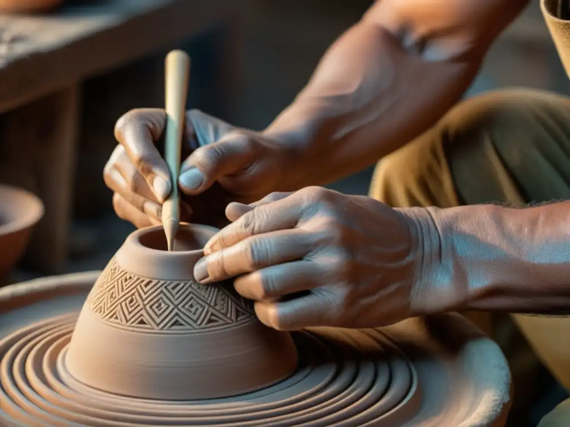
> How far away does the point at (212, 282) sit from the point where this was shot? [inches] Just the number.
36.6
> At what distance from the camera does the wooden carving tool appear? [inches] Just the number.
41.6
> Give me the depth of the clay vessel at (173, 327). [inches] Just the number.
36.2
> Distance from camera: which is greater, the point at (392, 48) or the point at (488, 215)?
point at (392, 48)
